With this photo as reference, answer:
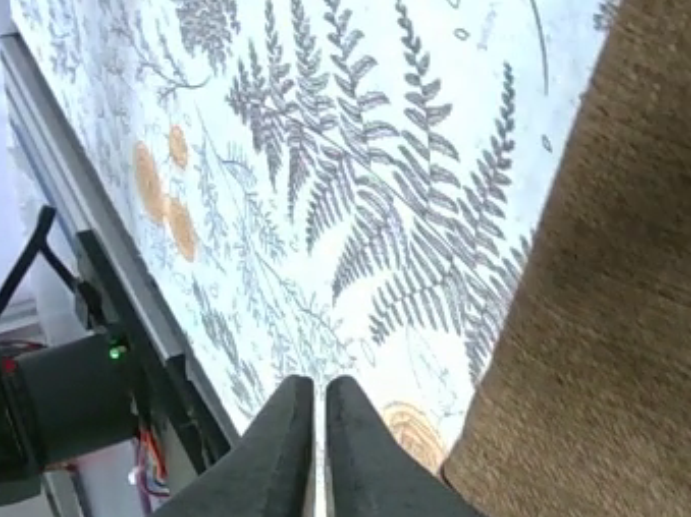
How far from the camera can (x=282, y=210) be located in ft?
0.917

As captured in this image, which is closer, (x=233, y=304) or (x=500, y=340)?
(x=500, y=340)

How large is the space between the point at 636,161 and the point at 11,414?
1.256 feet

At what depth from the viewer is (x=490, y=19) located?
0.172 meters

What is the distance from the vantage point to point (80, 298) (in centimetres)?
51.7

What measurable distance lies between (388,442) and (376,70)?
0.124 meters

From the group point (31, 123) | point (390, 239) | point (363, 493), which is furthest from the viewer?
point (31, 123)

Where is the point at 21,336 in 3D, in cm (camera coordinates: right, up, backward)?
(-24.6, -6.0, -66.0)

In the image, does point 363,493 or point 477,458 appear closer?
point 363,493

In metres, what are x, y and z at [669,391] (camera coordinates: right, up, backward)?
(0.052, -0.021, -0.142)

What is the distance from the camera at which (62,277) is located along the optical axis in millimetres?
580

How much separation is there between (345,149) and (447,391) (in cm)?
6.9

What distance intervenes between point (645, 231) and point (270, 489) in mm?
74

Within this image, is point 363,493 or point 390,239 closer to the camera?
point 363,493

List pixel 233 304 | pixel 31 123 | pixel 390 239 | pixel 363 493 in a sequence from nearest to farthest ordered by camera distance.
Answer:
pixel 363 493 → pixel 390 239 → pixel 233 304 → pixel 31 123

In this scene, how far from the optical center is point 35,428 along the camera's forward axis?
1.455ft

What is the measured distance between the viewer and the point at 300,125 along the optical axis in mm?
253

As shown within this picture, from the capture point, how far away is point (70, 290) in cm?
52.6

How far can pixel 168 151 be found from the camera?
36.5 cm

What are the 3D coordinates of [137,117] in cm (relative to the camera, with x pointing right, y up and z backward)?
(-9.2, 6.3, -39.1)

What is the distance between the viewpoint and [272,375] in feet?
1.064

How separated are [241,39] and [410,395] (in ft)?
0.401

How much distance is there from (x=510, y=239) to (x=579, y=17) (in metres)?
0.049
